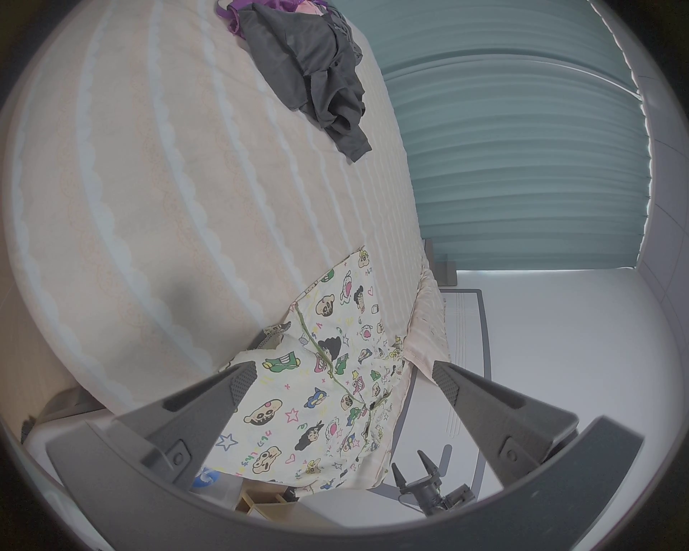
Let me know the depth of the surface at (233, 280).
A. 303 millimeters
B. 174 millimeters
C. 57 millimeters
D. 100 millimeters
B
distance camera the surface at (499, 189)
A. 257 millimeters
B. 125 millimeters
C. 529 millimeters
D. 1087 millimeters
D
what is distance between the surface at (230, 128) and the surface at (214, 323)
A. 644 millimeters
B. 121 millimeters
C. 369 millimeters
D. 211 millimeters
D
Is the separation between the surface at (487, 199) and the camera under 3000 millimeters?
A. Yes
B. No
A
